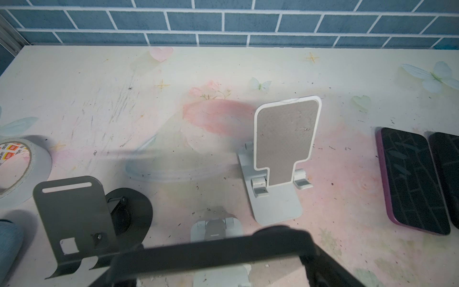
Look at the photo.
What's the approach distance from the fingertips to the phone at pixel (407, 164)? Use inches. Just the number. 5.8
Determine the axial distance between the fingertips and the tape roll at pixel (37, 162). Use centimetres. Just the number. 14.6
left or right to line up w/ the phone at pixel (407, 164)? right
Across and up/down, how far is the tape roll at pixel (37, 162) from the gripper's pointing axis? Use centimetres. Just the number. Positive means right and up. [-26.5, -2.2]
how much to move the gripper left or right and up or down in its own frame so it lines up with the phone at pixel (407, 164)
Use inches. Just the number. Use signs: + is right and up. [11.1, -1.2]
